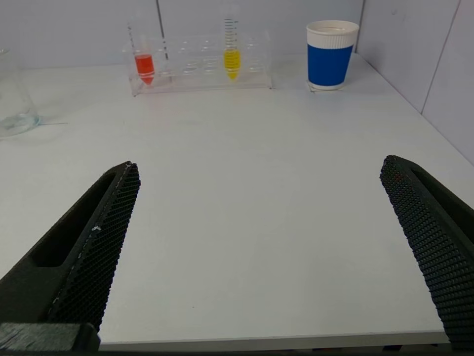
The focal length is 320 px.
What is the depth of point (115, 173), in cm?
11.4
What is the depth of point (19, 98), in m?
0.445
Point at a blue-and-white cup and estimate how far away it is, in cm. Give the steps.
Location: (324, 68)
Opposite edges: (333, 20), (333, 89)
Size in the image = 89 - 20 = 69 px
Actual size ≈ 11.0 cm
Depth = focal length * actual size / size in the image = 320 * 11.0 / 69 = 51.0 cm
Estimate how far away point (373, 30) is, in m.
0.594
